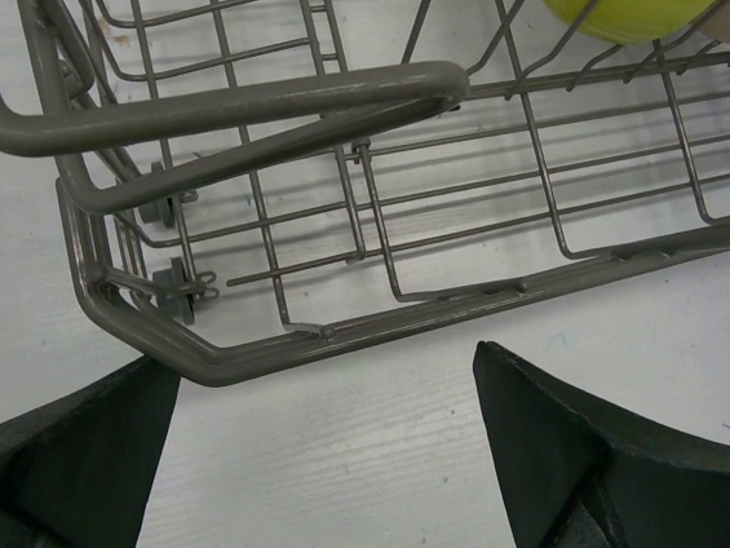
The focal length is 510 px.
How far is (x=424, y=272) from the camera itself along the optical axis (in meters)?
0.31

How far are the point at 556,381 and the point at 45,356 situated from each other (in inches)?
10.20

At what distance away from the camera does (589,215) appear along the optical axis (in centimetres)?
34.5

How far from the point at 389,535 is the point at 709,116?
36.9 centimetres

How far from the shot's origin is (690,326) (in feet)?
1.17

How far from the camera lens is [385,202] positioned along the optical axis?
0.997 feet

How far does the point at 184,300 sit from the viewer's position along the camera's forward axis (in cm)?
27.6

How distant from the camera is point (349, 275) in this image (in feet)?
0.99

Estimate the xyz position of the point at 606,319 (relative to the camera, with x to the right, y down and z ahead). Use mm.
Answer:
(162, 31, 340)

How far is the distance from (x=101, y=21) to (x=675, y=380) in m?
0.43

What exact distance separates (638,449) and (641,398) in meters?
0.31

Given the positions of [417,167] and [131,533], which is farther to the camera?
[417,167]

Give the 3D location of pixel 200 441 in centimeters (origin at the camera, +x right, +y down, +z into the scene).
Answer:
(-9.0, 9.2, 27.5)

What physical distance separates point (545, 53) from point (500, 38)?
0.140 ft

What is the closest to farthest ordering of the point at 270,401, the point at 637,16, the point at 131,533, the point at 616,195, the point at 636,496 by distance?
the point at 636,496 → the point at 131,533 → the point at 637,16 → the point at 270,401 → the point at 616,195

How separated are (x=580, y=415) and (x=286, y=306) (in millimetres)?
220

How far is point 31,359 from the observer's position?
259 mm

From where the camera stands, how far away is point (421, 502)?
0.30 m

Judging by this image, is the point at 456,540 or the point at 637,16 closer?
the point at 637,16

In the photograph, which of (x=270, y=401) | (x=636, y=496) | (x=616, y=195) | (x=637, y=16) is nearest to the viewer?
(x=636, y=496)

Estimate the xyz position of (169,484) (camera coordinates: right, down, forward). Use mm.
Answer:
(-105, 113, 269)

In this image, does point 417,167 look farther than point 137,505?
Yes

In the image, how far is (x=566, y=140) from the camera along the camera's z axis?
1.129ft
